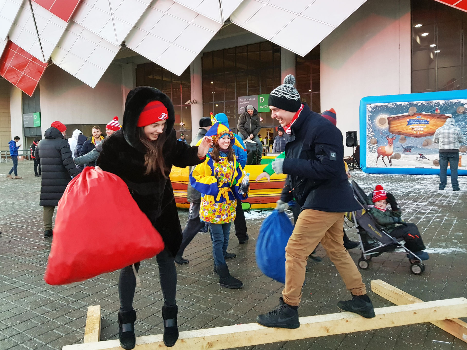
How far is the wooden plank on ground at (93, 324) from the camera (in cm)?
294.9
